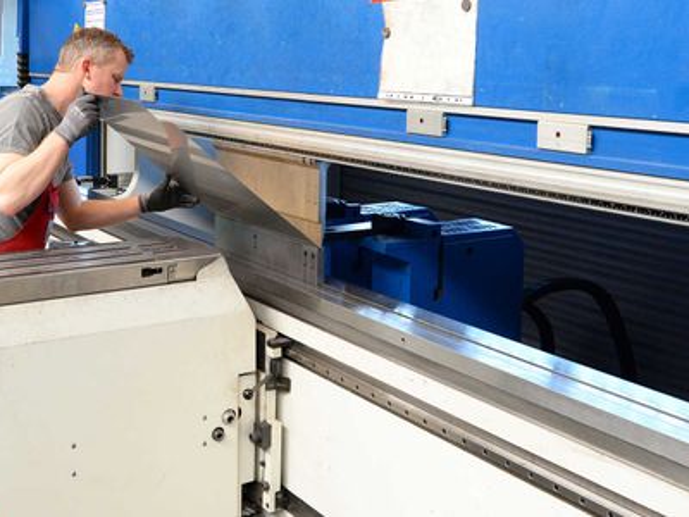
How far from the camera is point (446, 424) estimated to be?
5.13 ft

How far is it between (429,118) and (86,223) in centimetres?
137

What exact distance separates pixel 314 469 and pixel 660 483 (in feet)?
2.88

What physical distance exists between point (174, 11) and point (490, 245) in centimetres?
95

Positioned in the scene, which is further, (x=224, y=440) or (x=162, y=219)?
(x=162, y=219)

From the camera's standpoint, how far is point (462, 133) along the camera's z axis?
1.48 meters

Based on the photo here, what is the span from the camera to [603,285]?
4195 mm

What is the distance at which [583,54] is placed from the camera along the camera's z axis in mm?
1259

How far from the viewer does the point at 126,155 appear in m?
3.15

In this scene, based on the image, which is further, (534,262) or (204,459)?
(534,262)

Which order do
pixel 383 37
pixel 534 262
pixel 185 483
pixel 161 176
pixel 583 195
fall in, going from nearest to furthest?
pixel 583 195 < pixel 383 37 < pixel 185 483 < pixel 161 176 < pixel 534 262

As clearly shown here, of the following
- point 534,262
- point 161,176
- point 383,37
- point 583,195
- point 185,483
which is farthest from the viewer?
point 534,262

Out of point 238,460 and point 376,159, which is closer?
point 376,159

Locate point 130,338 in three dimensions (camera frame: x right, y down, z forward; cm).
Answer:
(-42, 16, 187)

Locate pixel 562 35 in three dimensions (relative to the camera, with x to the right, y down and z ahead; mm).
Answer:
(293, -300, 1289)

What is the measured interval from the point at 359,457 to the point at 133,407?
0.46 meters

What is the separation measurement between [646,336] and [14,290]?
2.93m

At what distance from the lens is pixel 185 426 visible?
77.5 inches

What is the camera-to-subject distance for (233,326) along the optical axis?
200 cm

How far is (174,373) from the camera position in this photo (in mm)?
1934

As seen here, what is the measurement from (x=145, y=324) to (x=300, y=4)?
0.69m

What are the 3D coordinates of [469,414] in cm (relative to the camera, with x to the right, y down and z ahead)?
(20, 24, 150)

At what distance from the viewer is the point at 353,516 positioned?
5.98 feet
